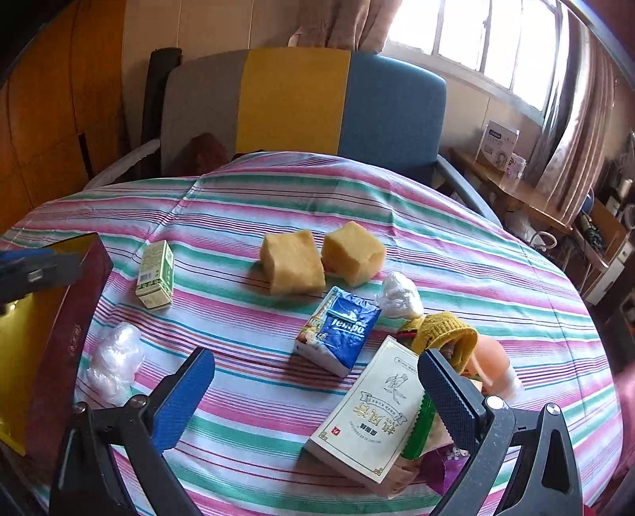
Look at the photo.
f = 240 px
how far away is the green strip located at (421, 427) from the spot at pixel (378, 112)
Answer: approximately 87.9 cm
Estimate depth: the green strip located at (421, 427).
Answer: approximately 11.4 cm
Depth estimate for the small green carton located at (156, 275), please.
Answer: approximately 20.0 cm
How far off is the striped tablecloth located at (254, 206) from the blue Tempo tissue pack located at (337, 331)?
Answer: approximately 25.1 cm
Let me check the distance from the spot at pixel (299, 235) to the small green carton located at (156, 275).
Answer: approximately 16.0 cm
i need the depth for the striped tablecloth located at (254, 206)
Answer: approximately 36.0 cm
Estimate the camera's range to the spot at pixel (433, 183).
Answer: approximately 80.7 cm
